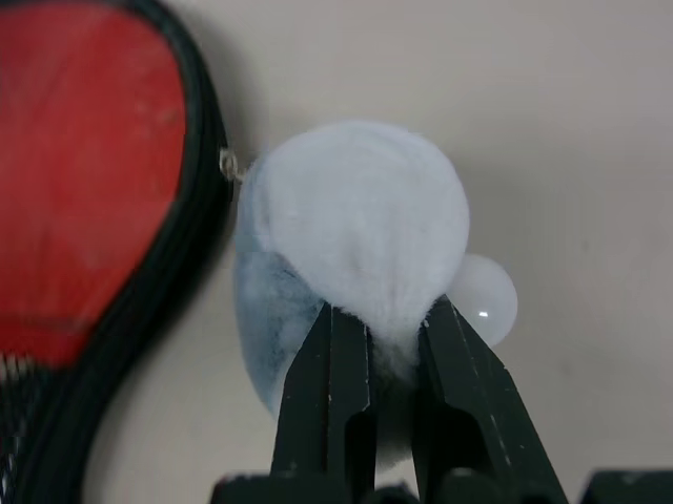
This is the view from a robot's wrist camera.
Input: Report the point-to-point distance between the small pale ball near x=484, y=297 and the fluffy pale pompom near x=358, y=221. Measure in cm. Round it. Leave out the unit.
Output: 5
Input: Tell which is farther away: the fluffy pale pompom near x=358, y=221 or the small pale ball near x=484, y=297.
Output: small pale ball
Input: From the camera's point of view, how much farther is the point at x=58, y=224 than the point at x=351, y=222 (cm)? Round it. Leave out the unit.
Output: 8
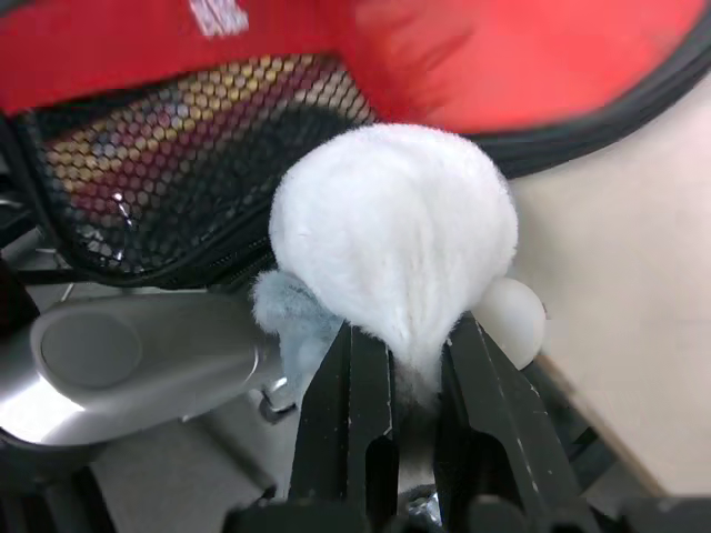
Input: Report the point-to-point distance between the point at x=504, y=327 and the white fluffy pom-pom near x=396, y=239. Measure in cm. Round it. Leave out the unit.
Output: 4
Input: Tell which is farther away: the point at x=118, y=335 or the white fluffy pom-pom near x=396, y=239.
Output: point at x=118, y=335
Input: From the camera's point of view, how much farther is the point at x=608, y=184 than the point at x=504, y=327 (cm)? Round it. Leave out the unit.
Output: 6
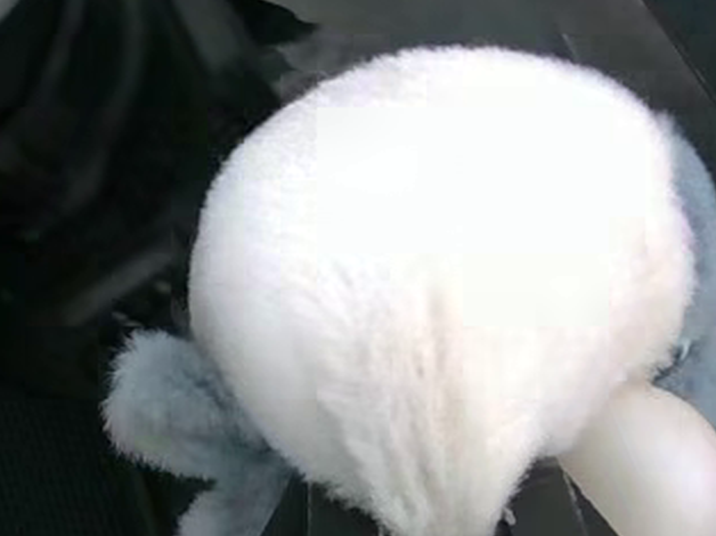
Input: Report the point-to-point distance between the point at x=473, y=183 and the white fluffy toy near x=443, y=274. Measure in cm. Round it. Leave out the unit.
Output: 1
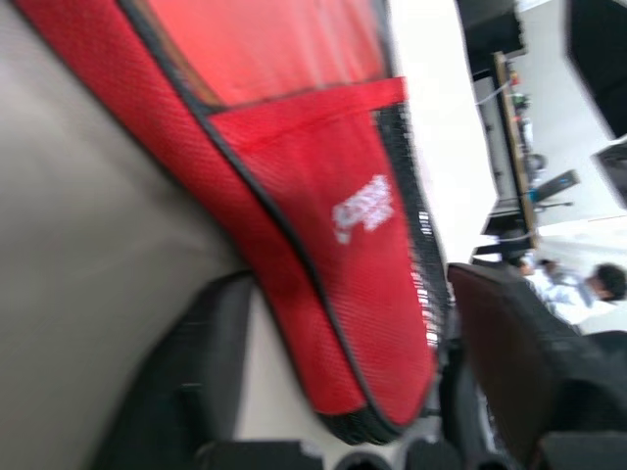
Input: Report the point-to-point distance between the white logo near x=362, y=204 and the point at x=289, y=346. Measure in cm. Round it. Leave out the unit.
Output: 5
